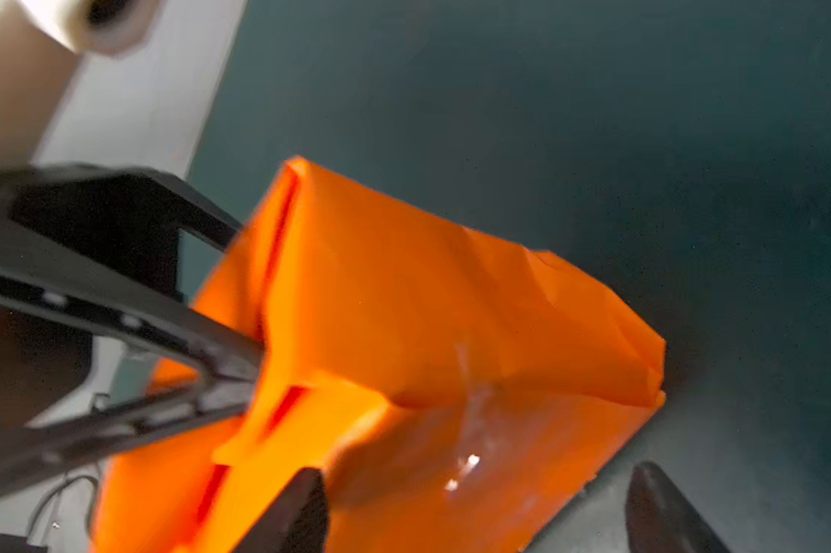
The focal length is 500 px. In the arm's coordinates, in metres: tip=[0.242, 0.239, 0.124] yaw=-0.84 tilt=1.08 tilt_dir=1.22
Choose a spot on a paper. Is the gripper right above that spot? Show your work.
Paper: pixel (435, 319)
Spot straight below the gripper: (681, 482)
Offset right in the picture ≈ -0.009 m
Offset up in the picture ≈ 0.034 m
Picture right, in the arm's axes = (cos(yaw), sin(yaw)) = (cos(-0.84), sin(-0.84)) = (0.667, -0.745)
Picture up, in the arm's axes = (-sin(yaw), cos(yaw)) = (0.745, 0.667)
Move = offset right × picture right + offset up × picture up = -0.009 × (0.667, -0.745) + 0.034 × (0.745, 0.667) = (0.019, 0.029) m
New position = tip + move = (0.242, 0.239) + (0.019, 0.029) = (0.261, 0.268) m
Length of the move = √(0.019² + 0.029²) = 0.035 m
Lined up (within 0.02 m)? 0.035 ≥ 0.02, so no
